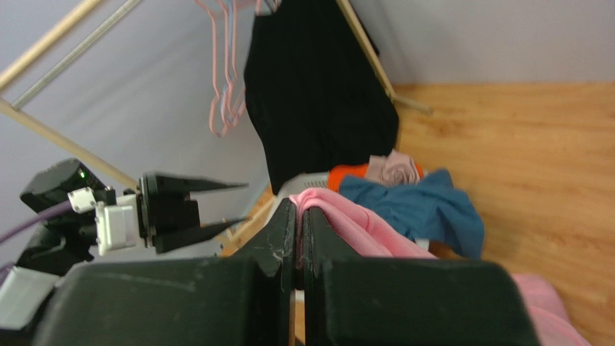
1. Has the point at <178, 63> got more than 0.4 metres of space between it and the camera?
yep
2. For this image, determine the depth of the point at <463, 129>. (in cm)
Depth: 68.8 centimetres.
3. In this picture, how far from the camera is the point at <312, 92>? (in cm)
Roughly 71.2 centimetres from the viewpoint.
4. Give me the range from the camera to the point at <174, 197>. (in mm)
About 366 millimetres.
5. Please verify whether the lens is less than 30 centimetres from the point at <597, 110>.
nope
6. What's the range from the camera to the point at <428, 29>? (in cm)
About 70.3 centimetres from the camera.
